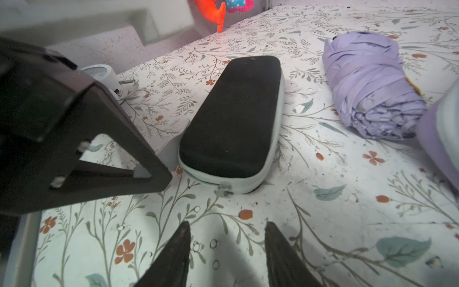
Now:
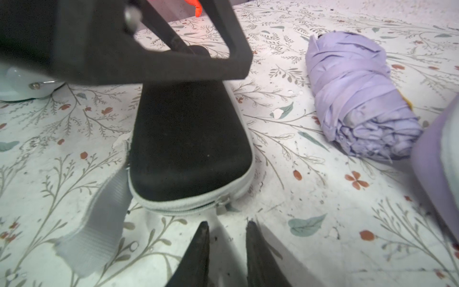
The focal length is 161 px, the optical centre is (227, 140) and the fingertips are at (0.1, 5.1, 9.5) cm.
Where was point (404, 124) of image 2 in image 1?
[410, 106]
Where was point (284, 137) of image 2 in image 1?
[306, 127]
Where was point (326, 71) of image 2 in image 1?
[341, 68]
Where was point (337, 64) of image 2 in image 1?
[350, 62]
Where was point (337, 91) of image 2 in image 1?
[351, 84]
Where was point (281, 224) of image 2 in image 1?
[308, 192]
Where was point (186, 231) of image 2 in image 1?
[233, 199]
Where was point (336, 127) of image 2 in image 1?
[351, 114]
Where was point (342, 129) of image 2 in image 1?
[356, 116]
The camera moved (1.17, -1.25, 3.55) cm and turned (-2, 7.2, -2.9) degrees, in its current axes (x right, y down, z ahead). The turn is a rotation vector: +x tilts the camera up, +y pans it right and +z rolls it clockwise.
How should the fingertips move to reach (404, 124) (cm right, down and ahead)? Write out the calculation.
Match in image 1: (410, 106)
Lens distortion: small
Corrected for the turn = (410, 106) rotated by (2, -7.2, 2.9) degrees = (372, 112)
Disparity in x = 372 - 404 = -32 px
Pixels from centre = 372 - 227 = 145 px
Depth = (focal length * move right - pixels from centre * move ahead) / disparity = (161 * 1.17 - 145 * 3.55) / (-32) = (188.37 - 514.75) / (-32) = -326.38 / (-32) = 10.2 cm
Right of the camera = (x - centre x) * depth / focal length = (404 - 227) * 10.2 / 161 = 11.2 cm
Down from the camera = (y - centre y) * depth / focal length = (124 - 140) * 10.2 / 161 = -1.0 cm
From the fingertips = (right, down, depth) - fingertips = (11.2, -1.0, 10.2) - (0.1, 5.1, 9.5) = (11.1, -6.1, 0.7) cm
Between the fingers? no
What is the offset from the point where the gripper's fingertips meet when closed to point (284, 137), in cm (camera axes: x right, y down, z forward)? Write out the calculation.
Match in image 1: (306, 127)
Lens distortion: small, but non-square pixels can throw off triangulation
Depth by eye: about 14.9 cm
Right of the camera = (x - centre x) * depth / focal length = (284 - 227) * 14.9 / 161 = 5.3 cm
Down from the camera = (y - centre y) * depth / focal length = (137 - 140) * 14.9 / 161 = -0.3 cm
From the fingertips = (right, down, depth) - fingertips = (5.3, -0.3, 14.9) - (0.1, 5.1, 9.5) = (5.2, -5.4, 5.4) cm
Between the fingers? no
